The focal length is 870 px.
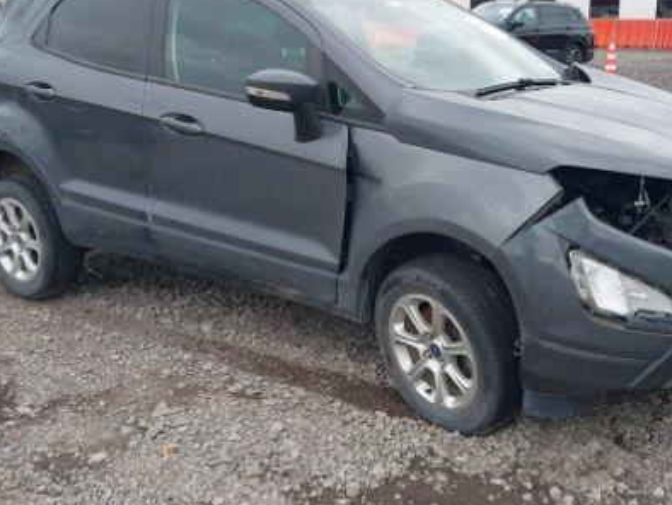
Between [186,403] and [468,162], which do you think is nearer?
[468,162]

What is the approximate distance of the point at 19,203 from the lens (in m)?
4.99

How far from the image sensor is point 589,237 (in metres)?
2.99

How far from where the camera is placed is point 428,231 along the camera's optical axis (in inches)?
131

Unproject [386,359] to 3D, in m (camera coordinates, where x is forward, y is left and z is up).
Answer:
(3.72, -0.22, -0.46)

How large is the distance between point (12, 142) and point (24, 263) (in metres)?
0.72

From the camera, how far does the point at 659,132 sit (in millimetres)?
3380

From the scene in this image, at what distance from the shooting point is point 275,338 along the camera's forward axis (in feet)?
14.9

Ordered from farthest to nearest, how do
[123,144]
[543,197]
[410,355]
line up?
[123,144] > [410,355] > [543,197]

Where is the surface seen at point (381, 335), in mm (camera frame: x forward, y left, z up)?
(3661, -191, -348)

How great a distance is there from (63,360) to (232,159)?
137 centimetres

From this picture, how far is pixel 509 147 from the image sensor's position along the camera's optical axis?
3174 millimetres

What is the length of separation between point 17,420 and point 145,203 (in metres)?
1.19

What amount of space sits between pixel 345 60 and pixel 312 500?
1758 millimetres

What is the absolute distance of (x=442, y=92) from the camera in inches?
141

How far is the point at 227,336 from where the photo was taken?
4.59m

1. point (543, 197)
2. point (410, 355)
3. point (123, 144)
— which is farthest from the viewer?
point (123, 144)

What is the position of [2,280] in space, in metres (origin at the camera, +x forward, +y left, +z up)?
(5.29, 1.98, -0.17)

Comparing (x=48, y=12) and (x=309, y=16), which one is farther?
(x=48, y=12)

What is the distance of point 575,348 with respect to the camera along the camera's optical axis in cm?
307

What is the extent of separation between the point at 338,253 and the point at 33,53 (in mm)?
2296

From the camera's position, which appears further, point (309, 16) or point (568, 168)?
point (309, 16)

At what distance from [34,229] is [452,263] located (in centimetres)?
268
